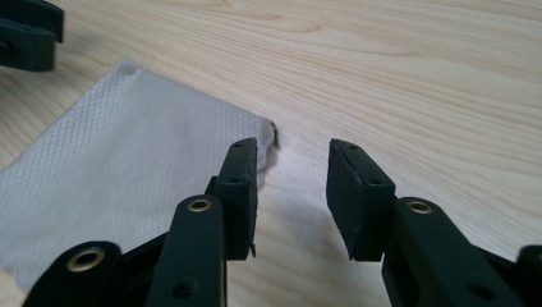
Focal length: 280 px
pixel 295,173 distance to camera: 14 cm
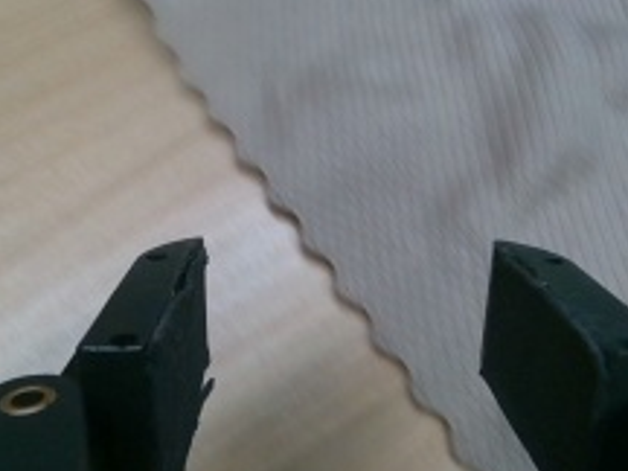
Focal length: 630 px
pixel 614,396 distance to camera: 7 cm
